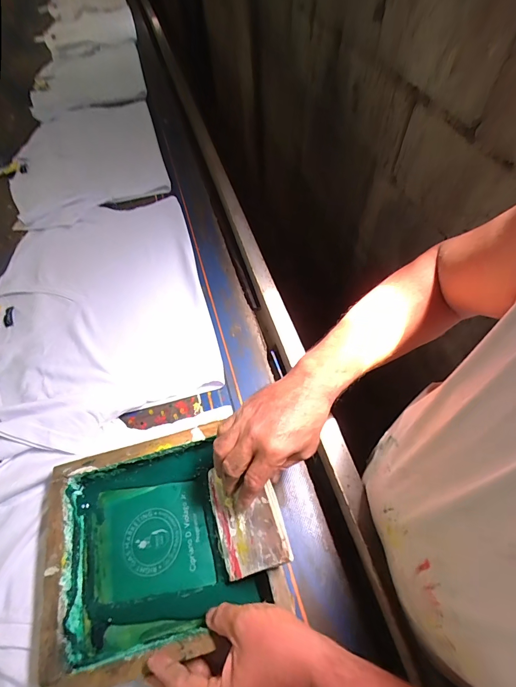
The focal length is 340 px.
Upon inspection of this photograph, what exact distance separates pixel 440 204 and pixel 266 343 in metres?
0.571

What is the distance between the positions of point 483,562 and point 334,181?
126.2cm

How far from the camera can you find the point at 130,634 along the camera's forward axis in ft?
1.259

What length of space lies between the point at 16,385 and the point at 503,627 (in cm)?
66.7

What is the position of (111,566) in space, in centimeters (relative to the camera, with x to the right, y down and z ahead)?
(-18.1, 27.7, 41.9)

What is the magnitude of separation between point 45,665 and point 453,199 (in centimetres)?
102.5

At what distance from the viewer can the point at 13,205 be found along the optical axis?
0.835 meters

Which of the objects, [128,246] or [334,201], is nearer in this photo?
[128,246]

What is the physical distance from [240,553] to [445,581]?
0.208m

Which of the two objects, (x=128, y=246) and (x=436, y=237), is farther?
(x=436, y=237)

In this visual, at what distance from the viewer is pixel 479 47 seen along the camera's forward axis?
1.982 ft

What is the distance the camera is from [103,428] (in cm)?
51.2

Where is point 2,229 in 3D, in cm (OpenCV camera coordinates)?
(-59.7, -26.8, 79.1)

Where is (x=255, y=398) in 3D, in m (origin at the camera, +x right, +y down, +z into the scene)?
(-0.004, 0.067, 0.408)

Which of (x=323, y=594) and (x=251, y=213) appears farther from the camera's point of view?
(x=251, y=213)

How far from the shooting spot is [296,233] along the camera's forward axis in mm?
1773

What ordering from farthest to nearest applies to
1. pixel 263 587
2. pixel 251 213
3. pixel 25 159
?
1. pixel 251 213
2. pixel 25 159
3. pixel 263 587

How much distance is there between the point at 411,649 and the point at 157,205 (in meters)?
0.863

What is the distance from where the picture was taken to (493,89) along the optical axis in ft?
1.987

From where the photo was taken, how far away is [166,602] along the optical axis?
15.59 inches

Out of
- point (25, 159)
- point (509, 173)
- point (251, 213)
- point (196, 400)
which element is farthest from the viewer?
point (251, 213)

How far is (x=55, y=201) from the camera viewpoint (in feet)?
2.696

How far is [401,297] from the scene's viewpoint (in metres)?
0.406
